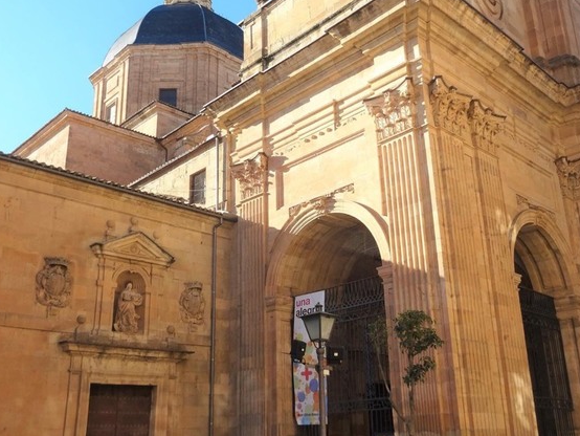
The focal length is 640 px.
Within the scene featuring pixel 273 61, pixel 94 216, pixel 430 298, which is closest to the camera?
pixel 430 298

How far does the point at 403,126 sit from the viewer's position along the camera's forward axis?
12.6 m

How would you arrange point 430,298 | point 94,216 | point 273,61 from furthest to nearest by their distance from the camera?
point 273,61 → point 94,216 → point 430,298

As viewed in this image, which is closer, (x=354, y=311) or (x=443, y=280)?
(x=443, y=280)

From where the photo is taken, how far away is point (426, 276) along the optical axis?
37.9 feet

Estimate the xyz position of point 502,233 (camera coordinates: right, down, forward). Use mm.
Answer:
(4473, 320, 13318)

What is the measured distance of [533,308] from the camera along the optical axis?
15010 millimetres

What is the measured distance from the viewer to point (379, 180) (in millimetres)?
13004

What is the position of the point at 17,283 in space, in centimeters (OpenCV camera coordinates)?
(-515, 124, 1224)

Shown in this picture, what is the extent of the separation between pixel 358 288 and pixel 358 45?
542 cm

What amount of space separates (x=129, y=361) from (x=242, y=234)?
14.1ft

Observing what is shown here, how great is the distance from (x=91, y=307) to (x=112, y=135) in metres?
12.5

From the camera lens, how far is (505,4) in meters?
17.5

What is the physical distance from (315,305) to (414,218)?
3394 mm

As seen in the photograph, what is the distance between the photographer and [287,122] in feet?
51.7

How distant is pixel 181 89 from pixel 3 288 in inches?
734

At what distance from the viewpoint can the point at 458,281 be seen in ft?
37.7

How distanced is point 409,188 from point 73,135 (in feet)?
49.7

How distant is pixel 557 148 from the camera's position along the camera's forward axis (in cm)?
1708

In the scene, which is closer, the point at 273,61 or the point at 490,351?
the point at 490,351

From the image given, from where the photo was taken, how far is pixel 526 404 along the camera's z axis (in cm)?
1198

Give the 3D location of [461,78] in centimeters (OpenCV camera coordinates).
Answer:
(372, -304, 1376)

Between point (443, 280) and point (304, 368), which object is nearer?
point (443, 280)
